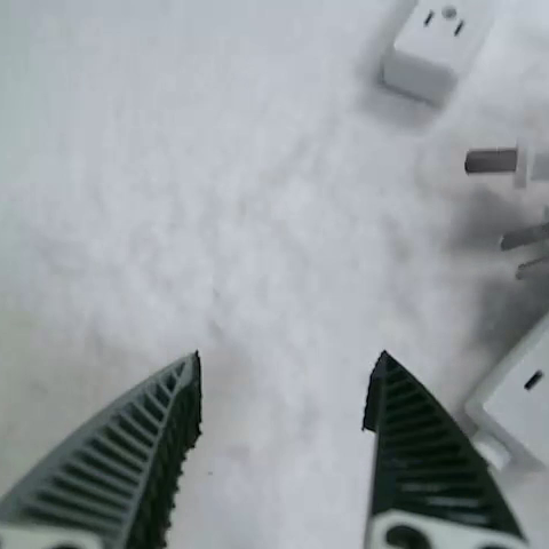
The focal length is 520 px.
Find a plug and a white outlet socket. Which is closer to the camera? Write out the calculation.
Plug: pixel (534, 403), depth ~ 14.4 cm
White outlet socket: pixel (440, 39), depth ~ 18.3 cm
Comparison: 14.4 < 18.3
Closer: plug
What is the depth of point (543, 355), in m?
0.147
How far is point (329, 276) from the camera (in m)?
0.178
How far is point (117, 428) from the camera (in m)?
0.099
